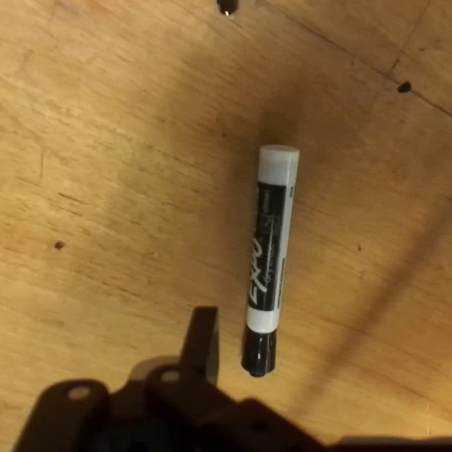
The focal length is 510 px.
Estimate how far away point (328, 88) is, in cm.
23.2
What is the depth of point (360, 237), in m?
0.261
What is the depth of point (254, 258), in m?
0.241
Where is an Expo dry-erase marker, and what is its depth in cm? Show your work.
Position in the image: (272, 259)
Edge pixels: (257, 377), (280, 145)
Span in the image = sqrt((280 - 257)^2 + (377 - 145)^2) = 233 px
Physical span ≈ 11.6 cm
Depth = focal length * physical span / span in the image = 510 * 11.6 / 233 = 25.4 cm
